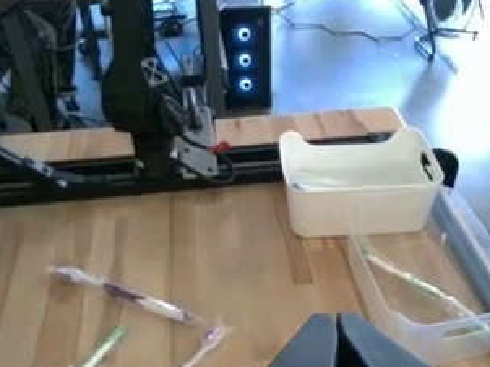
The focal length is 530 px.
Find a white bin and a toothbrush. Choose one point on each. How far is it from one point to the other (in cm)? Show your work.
White bin: at (450, 254), depth ≈ 65.7 cm
Toothbrush: at (216, 335), depth ≈ 56.3 cm
Gap across the image ≈ 28.9 cm
Depth gap = 65.7 − 56.3 = 9.4 cm
Distance = √(gap across the image² + depth gap²) = √(28.9² + 9.4²) = 30.4 cm
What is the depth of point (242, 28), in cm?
231.4
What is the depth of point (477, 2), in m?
3.249
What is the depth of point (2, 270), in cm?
62.8
